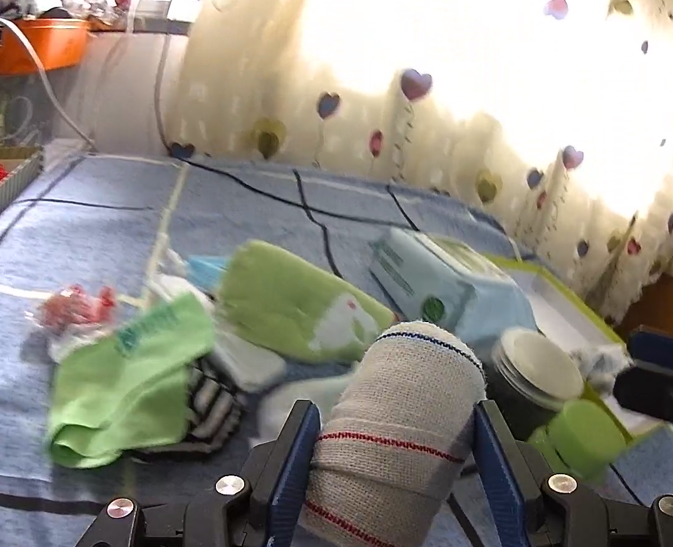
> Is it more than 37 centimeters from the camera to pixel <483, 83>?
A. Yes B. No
A. Yes
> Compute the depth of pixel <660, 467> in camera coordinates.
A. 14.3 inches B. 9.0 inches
B. 9.0 inches
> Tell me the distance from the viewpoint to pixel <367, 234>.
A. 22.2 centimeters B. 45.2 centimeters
B. 45.2 centimeters
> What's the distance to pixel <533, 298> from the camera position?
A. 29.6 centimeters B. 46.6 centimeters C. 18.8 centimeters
B. 46.6 centimeters
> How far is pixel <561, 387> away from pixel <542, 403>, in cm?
2.0 centimeters
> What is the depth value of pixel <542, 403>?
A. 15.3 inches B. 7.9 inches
B. 7.9 inches
